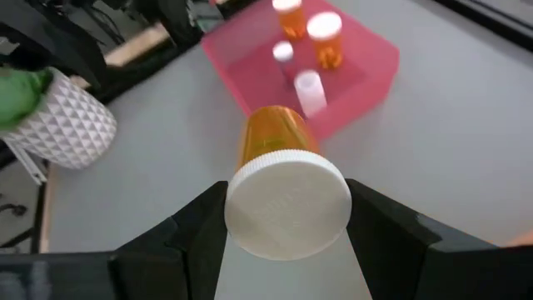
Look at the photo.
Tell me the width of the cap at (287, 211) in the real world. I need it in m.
Maybe 0.043m.
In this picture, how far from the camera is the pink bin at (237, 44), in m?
Its depth is about 0.463m.
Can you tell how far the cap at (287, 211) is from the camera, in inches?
Roughly 3.6in.
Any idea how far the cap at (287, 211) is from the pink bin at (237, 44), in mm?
Roughly 424mm in a straight line.
